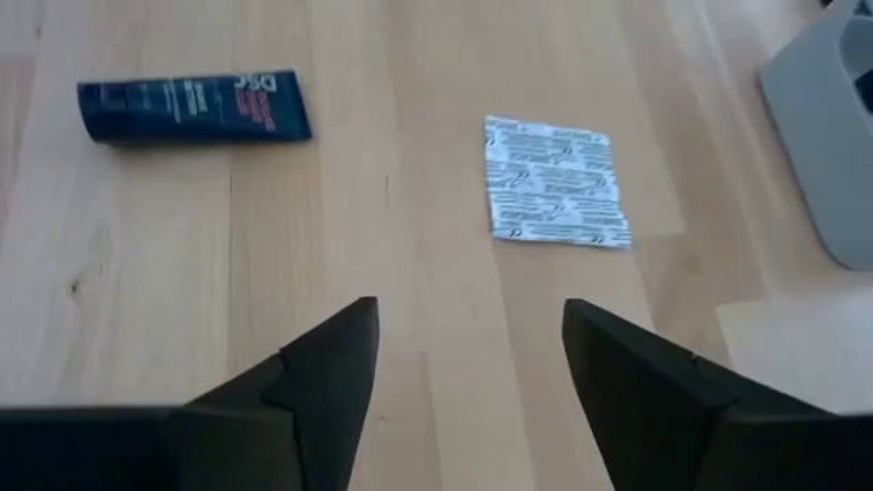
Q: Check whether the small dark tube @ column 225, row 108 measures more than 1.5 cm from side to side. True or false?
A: True
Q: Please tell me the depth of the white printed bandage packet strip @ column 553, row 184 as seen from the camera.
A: 27.9 cm
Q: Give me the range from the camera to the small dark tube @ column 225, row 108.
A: 22.7 cm
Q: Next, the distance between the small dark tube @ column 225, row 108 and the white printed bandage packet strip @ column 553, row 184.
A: 19.2 cm
